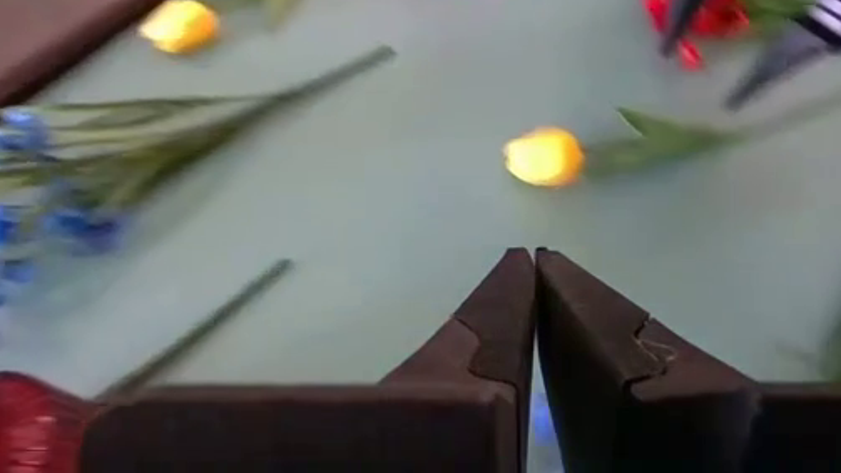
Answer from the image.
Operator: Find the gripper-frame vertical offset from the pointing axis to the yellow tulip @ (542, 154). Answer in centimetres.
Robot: 4.6 centimetres down
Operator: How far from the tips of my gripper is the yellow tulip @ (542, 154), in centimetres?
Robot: Roughly 22.9 centimetres
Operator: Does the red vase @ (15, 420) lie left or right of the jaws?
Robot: Left
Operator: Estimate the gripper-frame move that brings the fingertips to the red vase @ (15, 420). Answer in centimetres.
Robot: 16.3 centimetres left, 7.8 centimetres down, 4.0 centimetres forward
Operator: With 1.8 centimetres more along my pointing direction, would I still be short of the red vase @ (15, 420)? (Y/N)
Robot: Y
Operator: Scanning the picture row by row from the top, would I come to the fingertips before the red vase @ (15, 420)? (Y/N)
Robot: Y
